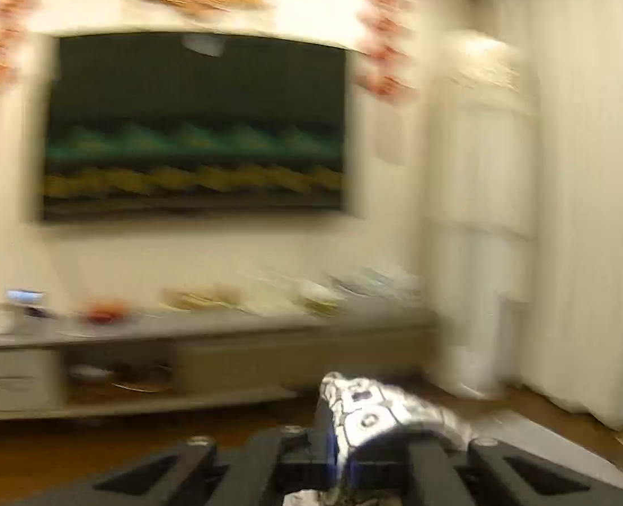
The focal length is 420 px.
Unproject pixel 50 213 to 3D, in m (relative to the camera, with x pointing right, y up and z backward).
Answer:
(-1.018, 0.191, -1.431)

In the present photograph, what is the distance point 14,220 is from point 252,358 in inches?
45.76

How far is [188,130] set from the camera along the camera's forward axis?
1.597m

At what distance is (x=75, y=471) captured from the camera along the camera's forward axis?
1.150m

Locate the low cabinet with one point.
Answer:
(169,348)

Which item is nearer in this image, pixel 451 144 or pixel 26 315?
pixel 26 315

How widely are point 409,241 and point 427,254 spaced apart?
117 millimetres

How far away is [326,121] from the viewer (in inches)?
70.65

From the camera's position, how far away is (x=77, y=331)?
1.353m

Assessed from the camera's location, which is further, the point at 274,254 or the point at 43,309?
the point at 274,254

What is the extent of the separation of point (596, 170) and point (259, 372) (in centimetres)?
162.9

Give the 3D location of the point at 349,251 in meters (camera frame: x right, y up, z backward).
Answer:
(0.177, 0.009, -1.994)

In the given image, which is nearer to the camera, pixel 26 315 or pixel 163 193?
pixel 26 315

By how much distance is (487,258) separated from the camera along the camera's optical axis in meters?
1.769

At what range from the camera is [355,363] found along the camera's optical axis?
1.665 metres

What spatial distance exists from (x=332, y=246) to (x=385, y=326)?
0.467m

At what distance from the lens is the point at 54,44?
53.80 inches

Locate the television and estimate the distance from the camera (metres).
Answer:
[193, 126], 1.602 metres

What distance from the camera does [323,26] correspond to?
1847 millimetres
